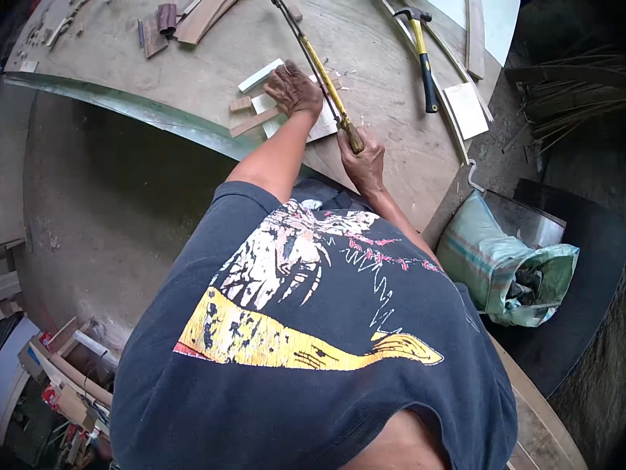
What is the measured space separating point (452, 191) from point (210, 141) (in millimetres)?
1388

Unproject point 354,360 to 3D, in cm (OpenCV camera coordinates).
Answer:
(2.9, 8.5, 14.6)

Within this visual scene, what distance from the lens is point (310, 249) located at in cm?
17.8

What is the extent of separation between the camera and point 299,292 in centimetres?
15.3

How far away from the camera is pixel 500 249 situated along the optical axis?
909mm

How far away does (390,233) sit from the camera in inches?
10.88

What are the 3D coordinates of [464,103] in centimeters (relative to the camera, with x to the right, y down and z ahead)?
(35.8, -31.3, 42.1)

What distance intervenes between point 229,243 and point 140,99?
22.20 inches

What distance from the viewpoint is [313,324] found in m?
0.15

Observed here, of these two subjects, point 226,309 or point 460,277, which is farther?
point 460,277

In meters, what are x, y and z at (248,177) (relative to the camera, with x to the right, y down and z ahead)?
(-0.066, -0.059, 0.234)

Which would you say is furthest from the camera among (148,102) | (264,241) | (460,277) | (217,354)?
(460,277)

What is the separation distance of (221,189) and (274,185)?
5.5 centimetres

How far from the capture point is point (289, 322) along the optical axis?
0.460 feet

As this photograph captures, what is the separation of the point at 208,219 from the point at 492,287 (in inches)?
45.25

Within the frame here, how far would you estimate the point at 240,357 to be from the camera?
117mm

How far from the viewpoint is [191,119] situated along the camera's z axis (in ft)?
1.49

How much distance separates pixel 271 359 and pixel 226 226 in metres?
0.11

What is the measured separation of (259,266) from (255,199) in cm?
7.5

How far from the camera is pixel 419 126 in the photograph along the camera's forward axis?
460 mm

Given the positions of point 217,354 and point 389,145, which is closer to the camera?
point 217,354

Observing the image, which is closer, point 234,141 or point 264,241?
point 264,241

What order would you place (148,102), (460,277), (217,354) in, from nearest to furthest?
(217,354)
(148,102)
(460,277)
